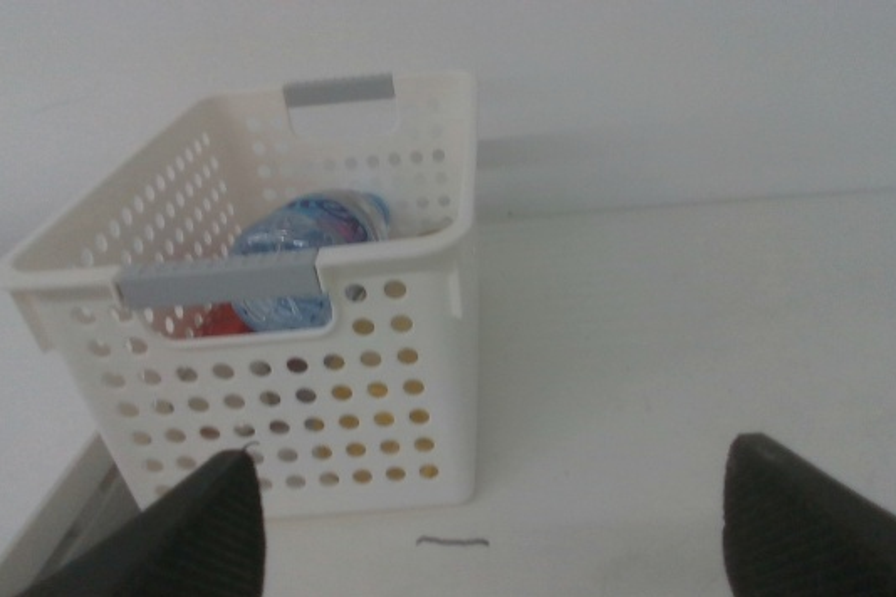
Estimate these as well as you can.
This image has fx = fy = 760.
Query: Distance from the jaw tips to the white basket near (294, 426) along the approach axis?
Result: about 19 cm
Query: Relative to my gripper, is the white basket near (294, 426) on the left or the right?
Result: left
